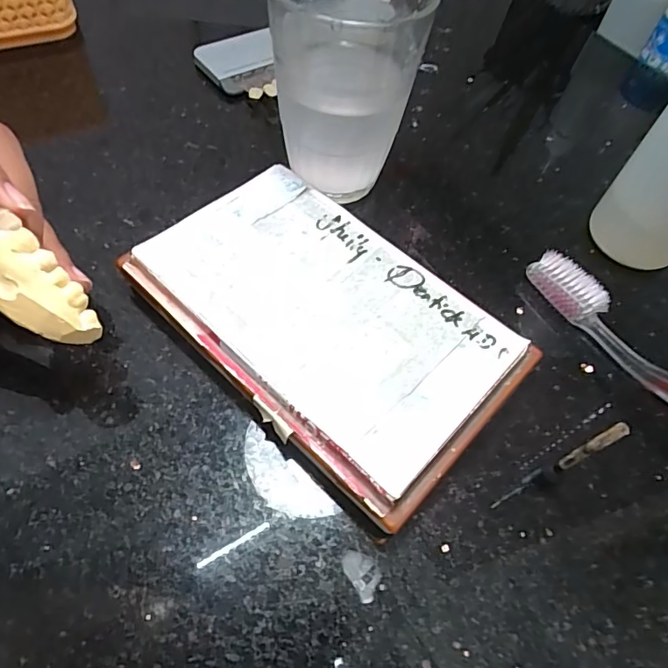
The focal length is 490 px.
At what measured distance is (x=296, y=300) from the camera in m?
0.20

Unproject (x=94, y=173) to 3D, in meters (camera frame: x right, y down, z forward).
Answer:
(-0.123, -0.083, 0.252)

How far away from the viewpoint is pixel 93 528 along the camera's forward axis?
0.17m

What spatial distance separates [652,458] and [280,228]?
0.589 feet

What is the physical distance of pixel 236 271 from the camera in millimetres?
201

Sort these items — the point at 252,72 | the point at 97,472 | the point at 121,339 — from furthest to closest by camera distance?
the point at 252,72
the point at 121,339
the point at 97,472

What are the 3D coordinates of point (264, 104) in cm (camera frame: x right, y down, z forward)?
(-4.2, -13.7, 29.4)

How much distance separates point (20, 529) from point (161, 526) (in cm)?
4.6

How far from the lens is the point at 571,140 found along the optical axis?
1.476 feet

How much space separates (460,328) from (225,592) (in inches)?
4.99

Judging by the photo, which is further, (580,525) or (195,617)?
(580,525)

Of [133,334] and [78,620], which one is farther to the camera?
[133,334]

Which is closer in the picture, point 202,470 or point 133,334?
point 202,470

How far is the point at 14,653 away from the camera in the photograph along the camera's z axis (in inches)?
5.75

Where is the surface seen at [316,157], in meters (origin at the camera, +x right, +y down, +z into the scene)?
(-0.008, -0.084, 0.233)

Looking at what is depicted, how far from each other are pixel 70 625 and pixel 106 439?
0.06 meters

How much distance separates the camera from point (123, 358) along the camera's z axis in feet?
0.66

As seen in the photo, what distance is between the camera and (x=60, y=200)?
24.0 centimetres

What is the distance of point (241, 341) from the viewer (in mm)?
185

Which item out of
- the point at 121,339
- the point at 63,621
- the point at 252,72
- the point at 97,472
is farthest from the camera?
the point at 252,72

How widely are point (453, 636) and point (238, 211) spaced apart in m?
0.18

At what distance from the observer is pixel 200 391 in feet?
0.64
